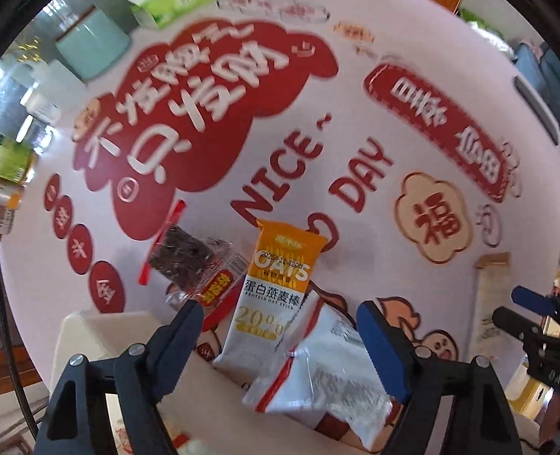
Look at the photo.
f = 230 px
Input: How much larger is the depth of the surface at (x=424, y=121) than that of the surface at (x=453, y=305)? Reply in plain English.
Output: 3.2 centimetres.
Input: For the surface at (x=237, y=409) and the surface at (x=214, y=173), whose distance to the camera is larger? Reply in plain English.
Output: I'd go with the surface at (x=214, y=173).
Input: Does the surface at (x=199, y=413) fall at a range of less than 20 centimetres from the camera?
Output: yes
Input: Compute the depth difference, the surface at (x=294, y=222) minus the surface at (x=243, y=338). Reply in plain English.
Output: The gap is 3.4 centimetres.
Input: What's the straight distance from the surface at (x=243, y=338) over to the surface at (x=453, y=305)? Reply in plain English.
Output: ~18.7 centimetres
